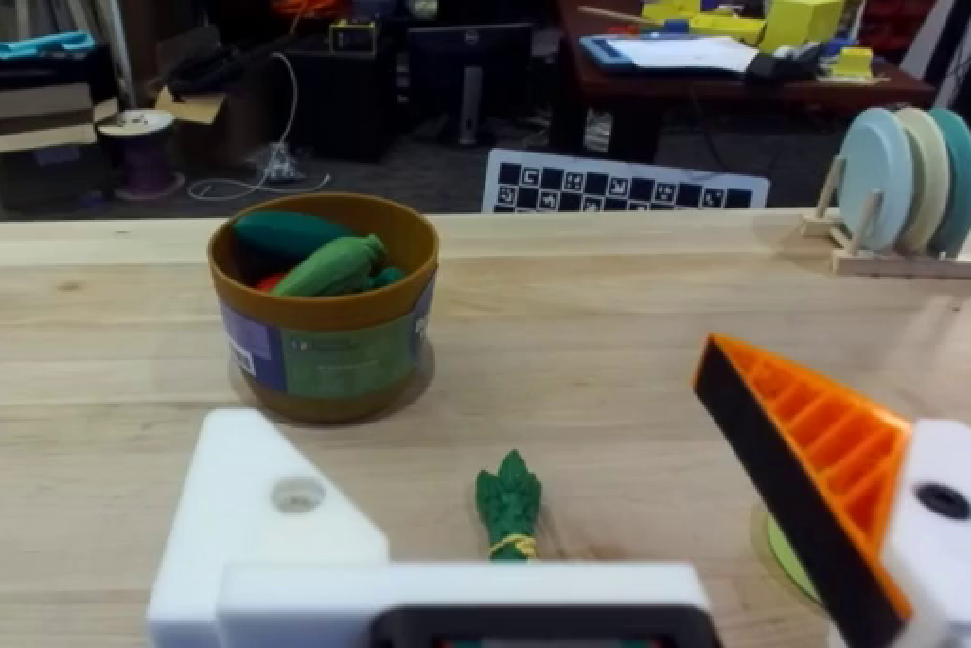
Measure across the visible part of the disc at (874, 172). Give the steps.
Real size ≈ 11.3 cm
Endpoints: (874, 108), (874, 251)
Size in pixels = 251 - 108 = 143 px
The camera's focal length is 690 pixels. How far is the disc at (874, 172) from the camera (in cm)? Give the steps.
Depth = focal length × real size / size in pixels = 690 × 11.3 / 143 = 54.5 cm
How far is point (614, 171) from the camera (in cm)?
164.0
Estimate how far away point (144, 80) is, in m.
3.589
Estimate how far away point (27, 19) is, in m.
3.730
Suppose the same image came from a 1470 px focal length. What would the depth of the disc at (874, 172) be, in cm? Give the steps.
Depth = focal length × real size / size in pixels = 1470 × 11.3 / 143 = 116.2 cm
